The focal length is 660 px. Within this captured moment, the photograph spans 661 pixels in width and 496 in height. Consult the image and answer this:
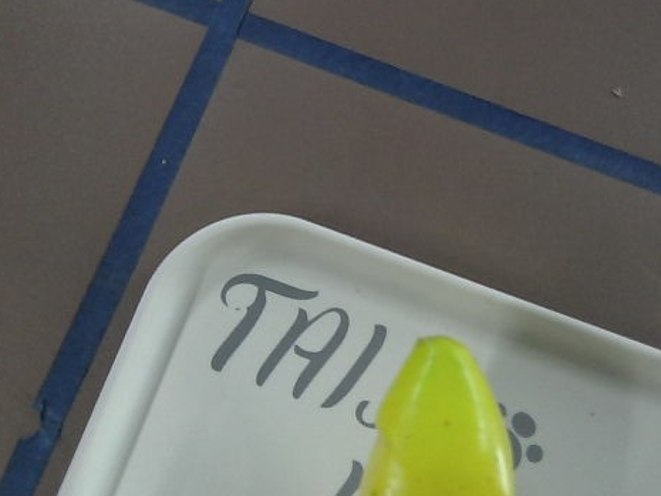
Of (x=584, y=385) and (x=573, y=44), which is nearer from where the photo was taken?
(x=584, y=385)

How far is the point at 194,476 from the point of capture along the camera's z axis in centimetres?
18.5

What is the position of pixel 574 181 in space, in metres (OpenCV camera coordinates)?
(0.078, -0.021, 0.208)

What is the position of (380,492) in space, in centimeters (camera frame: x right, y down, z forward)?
(1.0, 4.7, 12.7)

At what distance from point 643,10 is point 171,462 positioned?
0.686ft

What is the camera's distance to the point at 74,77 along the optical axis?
0.21m

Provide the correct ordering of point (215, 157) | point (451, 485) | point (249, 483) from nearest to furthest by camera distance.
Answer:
point (451, 485) < point (249, 483) < point (215, 157)

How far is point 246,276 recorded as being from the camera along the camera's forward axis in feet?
0.65

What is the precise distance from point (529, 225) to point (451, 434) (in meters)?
0.10

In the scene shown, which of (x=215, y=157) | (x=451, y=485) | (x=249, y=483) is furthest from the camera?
(x=215, y=157)

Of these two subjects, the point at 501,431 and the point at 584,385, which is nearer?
the point at 501,431

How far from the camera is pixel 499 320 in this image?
194 millimetres

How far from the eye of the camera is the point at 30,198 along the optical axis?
204 mm

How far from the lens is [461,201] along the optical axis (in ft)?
0.67

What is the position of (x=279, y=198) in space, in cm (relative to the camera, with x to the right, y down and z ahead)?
(-1.6, -1.5, 20.5)

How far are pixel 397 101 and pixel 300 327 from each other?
3.10 inches

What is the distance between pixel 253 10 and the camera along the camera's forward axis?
0.22 metres

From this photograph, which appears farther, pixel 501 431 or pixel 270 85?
pixel 270 85

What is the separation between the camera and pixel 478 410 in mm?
127

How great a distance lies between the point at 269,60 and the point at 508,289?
0.10 metres

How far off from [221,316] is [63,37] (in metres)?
0.10

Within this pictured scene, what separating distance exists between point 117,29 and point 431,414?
0.16 metres

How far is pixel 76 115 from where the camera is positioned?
0.21m
